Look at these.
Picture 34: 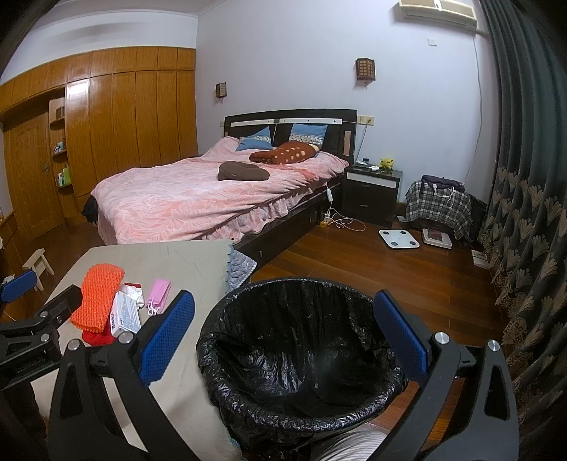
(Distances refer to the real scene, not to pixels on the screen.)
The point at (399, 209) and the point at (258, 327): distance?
1.918 m

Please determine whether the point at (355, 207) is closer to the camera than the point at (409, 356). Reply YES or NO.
NO

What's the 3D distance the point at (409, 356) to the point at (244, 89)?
3.188 m

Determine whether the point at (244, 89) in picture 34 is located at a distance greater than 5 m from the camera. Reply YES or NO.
NO

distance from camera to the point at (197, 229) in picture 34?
0.884 m

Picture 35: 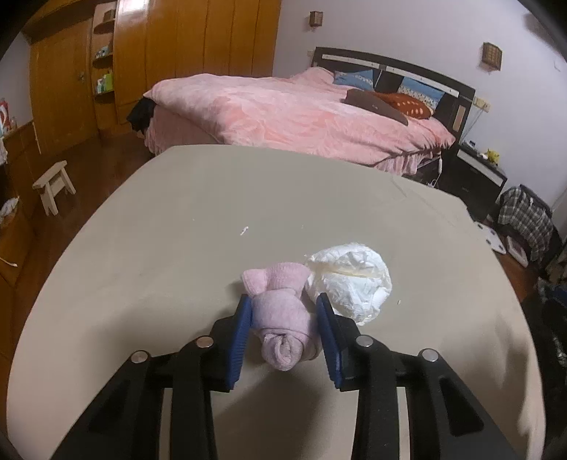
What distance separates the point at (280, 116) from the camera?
0.505 m

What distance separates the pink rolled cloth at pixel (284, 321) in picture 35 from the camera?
0.107 m

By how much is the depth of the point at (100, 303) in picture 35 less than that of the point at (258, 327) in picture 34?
0.304 m

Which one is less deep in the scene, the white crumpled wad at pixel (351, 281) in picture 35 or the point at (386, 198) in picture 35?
the white crumpled wad at pixel (351, 281) in picture 35

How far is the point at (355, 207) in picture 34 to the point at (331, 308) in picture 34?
1.596 m

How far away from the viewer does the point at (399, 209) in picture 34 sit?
1.890 m

